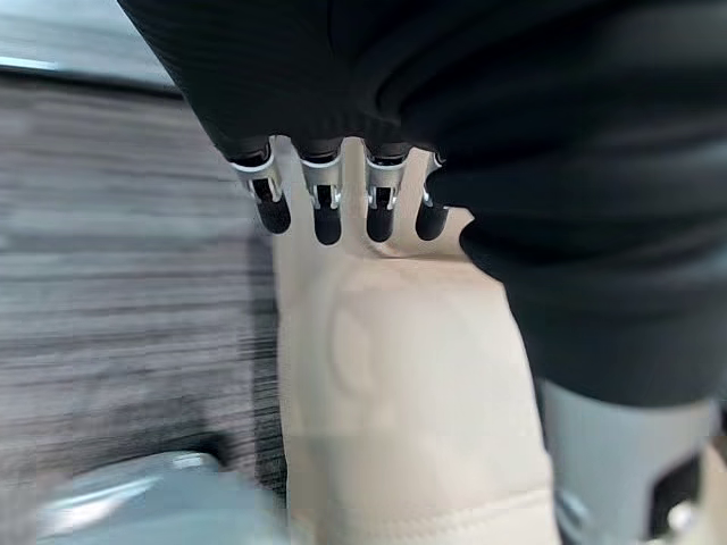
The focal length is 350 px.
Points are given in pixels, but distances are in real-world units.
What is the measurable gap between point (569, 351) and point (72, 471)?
660mm

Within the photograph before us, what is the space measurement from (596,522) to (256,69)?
111 millimetres

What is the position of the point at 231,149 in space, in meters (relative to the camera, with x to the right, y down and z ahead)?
(-0.044, -0.045, 0.112)

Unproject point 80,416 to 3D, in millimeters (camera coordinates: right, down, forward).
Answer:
(-419, 178, 512)

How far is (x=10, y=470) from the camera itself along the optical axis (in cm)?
46.3

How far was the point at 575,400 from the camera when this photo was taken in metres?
0.066

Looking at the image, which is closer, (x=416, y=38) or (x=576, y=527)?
(x=416, y=38)

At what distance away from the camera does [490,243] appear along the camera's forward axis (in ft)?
0.226

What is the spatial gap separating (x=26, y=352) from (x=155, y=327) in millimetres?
165

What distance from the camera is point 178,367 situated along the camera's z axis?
57.7cm

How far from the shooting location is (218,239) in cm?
67.6

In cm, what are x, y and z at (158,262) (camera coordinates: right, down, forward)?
(-37.1, -5.3, 62.3)

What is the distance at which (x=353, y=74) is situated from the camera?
68 mm

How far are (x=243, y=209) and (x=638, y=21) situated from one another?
29.42 inches

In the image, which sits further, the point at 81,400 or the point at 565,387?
the point at 81,400

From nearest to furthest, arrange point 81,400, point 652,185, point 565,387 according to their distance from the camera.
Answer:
point 652,185
point 565,387
point 81,400

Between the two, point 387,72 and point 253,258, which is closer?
point 387,72

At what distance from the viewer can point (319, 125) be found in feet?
0.291

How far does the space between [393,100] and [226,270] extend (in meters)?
0.651

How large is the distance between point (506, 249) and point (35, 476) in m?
0.674

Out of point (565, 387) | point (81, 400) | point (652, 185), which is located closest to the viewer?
point (652, 185)

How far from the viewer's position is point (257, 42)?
63mm

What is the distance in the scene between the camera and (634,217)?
1.88 inches
